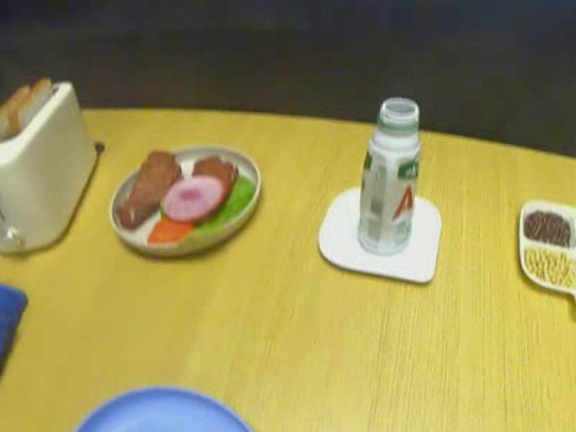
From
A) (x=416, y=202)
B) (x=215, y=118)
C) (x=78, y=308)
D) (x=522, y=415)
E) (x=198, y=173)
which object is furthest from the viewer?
(x=215, y=118)

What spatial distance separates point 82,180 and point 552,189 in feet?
2.30

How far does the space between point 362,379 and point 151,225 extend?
353 mm

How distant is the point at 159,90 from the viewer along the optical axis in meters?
0.83

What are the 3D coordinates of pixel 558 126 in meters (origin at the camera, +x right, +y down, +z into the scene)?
(0.389, -0.172, 0.618)

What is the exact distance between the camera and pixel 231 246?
1.878ft

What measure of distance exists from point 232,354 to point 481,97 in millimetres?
523

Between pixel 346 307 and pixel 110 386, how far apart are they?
0.27 m

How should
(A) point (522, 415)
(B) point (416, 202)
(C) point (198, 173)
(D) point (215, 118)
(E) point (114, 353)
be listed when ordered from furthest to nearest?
(D) point (215, 118) > (C) point (198, 173) > (B) point (416, 202) > (E) point (114, 353) > (A) point (522, 415)

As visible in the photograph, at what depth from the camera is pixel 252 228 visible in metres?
0.59

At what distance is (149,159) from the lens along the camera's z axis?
674 millimetres

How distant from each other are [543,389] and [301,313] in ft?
0.85

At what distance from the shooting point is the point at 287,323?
47.1 cm

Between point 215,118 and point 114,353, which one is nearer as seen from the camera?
point 114,353

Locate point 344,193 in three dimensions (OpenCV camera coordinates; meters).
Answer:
(0.073, -0.034, 0.618)

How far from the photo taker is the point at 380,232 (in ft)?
1.66

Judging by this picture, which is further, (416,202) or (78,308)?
(416,202)

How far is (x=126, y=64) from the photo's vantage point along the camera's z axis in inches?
31.52

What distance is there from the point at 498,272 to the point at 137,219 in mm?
456

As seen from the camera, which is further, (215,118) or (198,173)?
(215,118)

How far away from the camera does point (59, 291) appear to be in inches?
21.41

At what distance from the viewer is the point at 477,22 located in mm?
553

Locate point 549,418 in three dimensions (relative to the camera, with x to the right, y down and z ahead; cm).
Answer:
(22.7, 20.9, 33.9)
